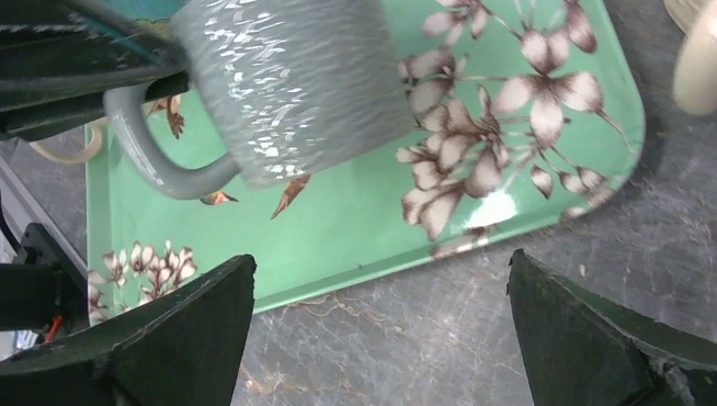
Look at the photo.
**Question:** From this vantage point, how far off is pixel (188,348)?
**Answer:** ~10.1 cm

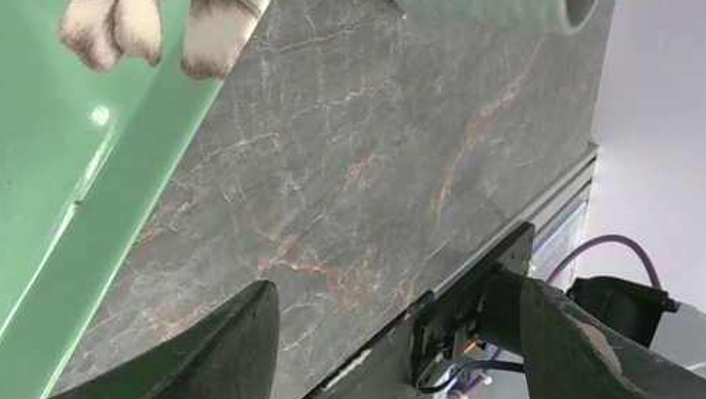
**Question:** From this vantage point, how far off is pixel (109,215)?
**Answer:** ~19.6 cm

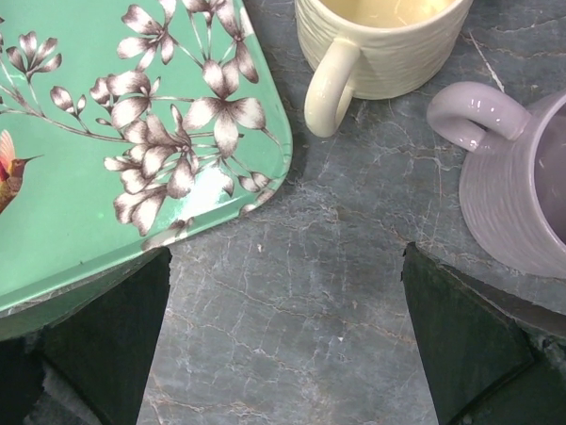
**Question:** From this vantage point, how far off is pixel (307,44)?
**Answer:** ~23.9 cm

